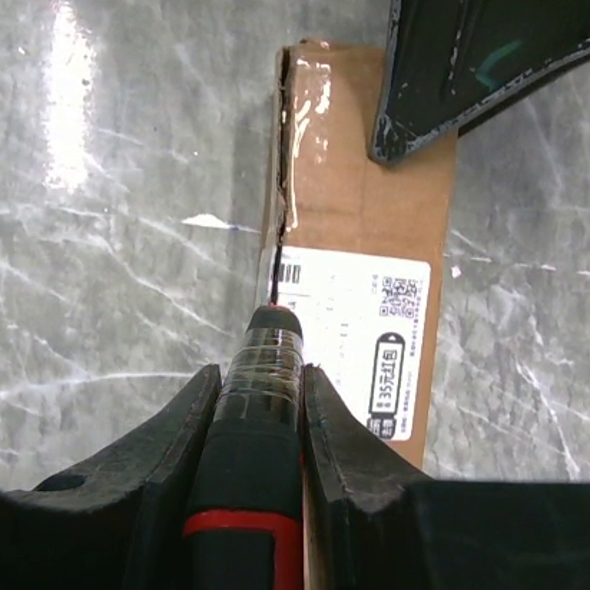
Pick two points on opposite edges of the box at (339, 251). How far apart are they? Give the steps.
Actual size ≈ 7.4 cm
Opposite edges: (266, 245), (441, 261)
Apparent size = √((441 - 266)² + (261 - 245)²) = 176 px
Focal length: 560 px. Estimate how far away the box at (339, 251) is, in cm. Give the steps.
Depth = focal length × actual size / apparent size = 560 × 7.4 / 176 = 23.5 cm
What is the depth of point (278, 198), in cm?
22.1
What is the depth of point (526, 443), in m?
0.331
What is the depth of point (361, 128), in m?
0.223
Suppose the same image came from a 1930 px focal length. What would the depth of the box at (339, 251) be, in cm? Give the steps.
Depth = focal length × actual size / apparent size = 1930 × 7.4 / 176 = 81.1 cm
